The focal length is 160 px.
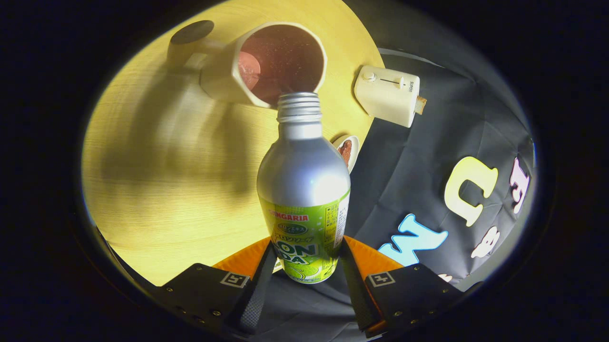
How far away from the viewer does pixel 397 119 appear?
391 mm

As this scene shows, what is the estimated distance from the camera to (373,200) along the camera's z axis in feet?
2.113

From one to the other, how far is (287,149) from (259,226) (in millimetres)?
346

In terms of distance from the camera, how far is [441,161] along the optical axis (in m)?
0.494

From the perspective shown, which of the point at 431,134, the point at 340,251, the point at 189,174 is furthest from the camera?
the point at 431,134

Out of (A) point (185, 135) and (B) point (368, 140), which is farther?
(B) point (368, 140)

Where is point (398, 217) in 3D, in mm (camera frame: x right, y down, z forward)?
(394, 203, 585)

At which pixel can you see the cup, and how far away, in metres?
[266,64], 0.156 metres

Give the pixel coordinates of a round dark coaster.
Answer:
(192, 33)

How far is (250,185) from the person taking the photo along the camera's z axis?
286 mm

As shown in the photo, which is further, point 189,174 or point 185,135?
point 189,174

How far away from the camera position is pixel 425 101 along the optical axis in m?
0.310

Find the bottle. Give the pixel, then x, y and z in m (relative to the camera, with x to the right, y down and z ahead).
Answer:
(304, 190), at (-0.002, 0.008, 0.081)

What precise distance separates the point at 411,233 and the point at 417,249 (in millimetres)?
108

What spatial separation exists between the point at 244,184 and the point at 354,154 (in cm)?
40.5

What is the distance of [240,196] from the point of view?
0.922 ft

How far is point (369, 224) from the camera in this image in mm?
644

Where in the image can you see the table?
[157, 180]

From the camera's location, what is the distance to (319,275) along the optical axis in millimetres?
123

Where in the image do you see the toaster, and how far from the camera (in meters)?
(387, 95), 0.303 meters

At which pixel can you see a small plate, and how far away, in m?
[355, 149], 0.528 m

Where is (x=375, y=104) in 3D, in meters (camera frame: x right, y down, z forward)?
(0.186, -0.234, 0.366)
